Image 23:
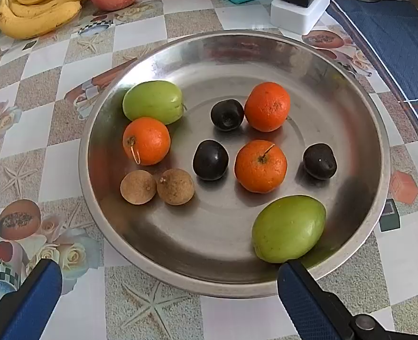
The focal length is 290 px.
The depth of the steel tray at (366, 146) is 19.9 cm.
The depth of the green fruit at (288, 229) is 16.0 cm.
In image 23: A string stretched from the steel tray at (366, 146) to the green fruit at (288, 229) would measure 9.9 cm.
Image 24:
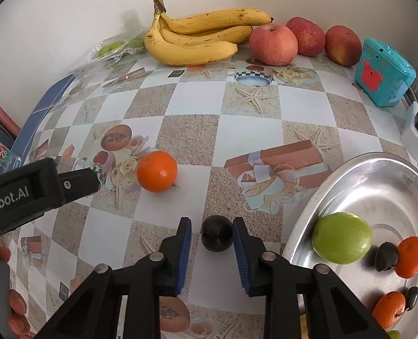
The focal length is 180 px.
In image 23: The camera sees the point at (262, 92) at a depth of 20.8 cm.
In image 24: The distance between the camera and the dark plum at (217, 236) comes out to 11.7 cm.
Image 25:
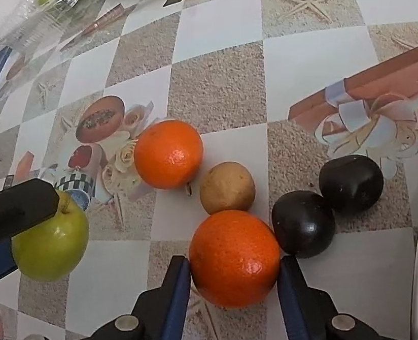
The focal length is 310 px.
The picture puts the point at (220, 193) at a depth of 13.3 cm.
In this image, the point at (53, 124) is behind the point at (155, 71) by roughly 4.2 cm.
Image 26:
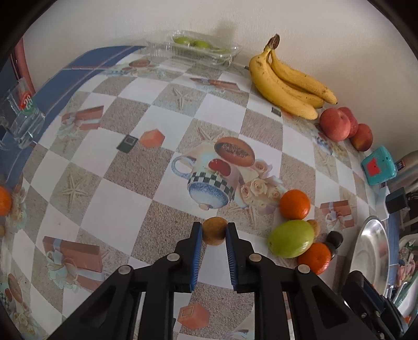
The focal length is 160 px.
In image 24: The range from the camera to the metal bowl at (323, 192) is 10.5 cm.
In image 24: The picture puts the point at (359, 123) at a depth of 15.7 cm.
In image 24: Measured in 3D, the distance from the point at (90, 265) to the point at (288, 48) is 34.8 cm.
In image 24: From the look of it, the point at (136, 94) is 23.9 cm from the camera.
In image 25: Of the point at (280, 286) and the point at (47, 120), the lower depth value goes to the point at (280, 286).
